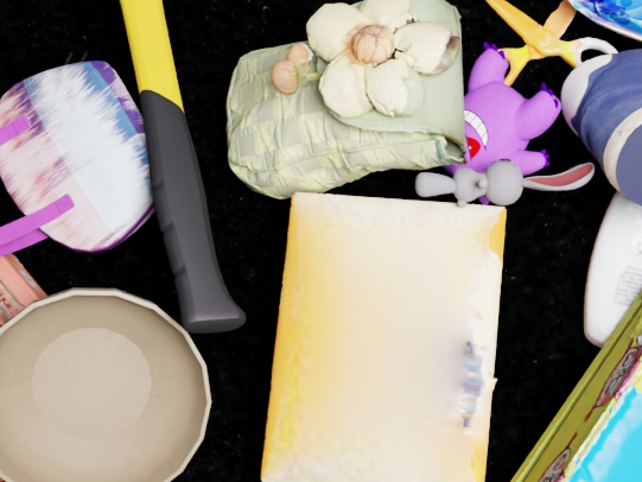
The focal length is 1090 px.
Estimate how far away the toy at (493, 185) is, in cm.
69.8
